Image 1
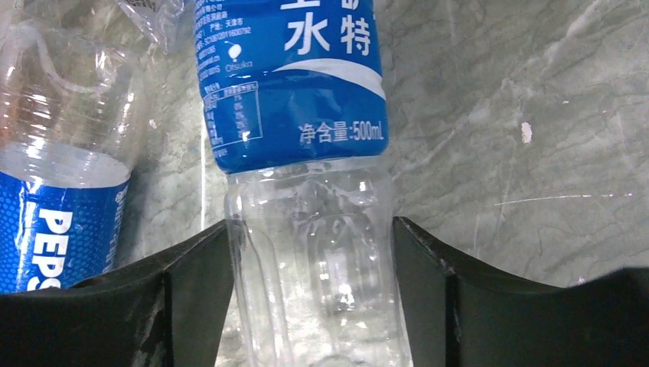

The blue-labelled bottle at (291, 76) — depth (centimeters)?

9.5

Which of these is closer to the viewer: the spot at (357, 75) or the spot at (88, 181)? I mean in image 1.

spot at (357, 75)

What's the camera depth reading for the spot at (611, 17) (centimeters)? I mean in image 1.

12.3

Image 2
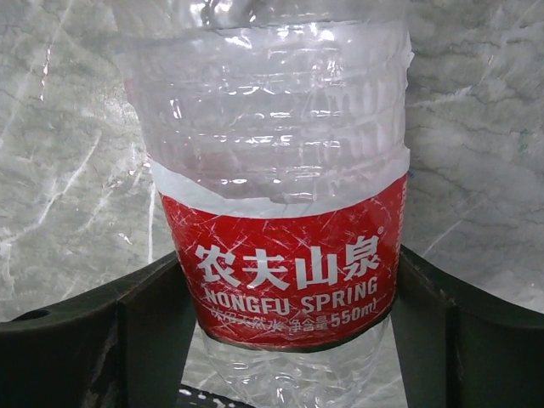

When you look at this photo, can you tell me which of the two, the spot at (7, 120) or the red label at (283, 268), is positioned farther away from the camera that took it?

spot at (7, 120)

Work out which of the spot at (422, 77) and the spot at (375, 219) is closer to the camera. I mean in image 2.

spot at (375, 219)

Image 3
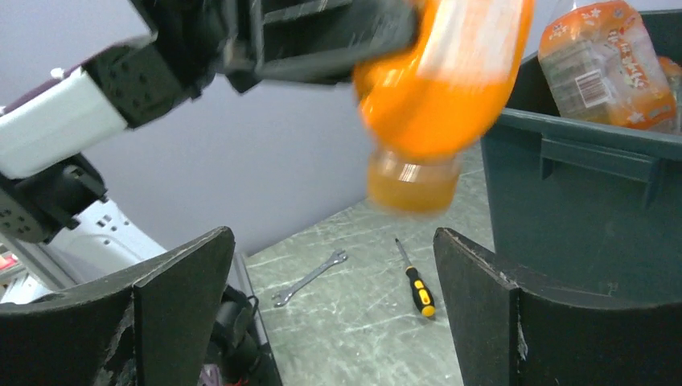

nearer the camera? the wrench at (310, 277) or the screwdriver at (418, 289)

screwdriver

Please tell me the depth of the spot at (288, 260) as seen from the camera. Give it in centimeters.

74.9

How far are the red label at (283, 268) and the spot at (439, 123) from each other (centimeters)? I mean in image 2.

7.6

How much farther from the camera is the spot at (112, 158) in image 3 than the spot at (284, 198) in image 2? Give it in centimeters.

53.1

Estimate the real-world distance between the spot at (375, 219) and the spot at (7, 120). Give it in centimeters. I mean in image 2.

14.4

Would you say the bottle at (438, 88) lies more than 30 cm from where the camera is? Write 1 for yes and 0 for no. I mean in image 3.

0

